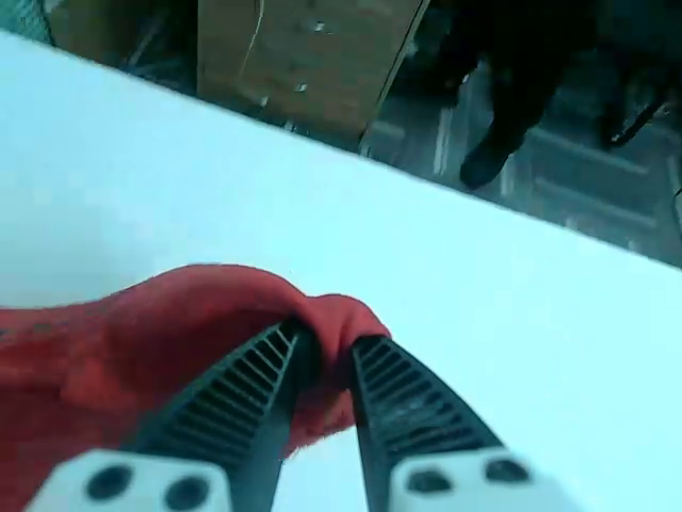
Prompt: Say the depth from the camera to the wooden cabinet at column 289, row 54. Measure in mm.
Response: Its depth is about 1300 mm.

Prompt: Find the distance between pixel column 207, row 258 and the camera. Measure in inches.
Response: It's 15.6 in away.

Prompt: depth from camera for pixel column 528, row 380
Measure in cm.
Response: Around 42.0 cm.

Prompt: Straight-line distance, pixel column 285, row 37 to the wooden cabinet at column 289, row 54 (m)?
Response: Estimated: 0.050 m.

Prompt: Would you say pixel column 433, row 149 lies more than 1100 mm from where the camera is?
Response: Yes

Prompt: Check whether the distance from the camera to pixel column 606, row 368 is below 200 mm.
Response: No

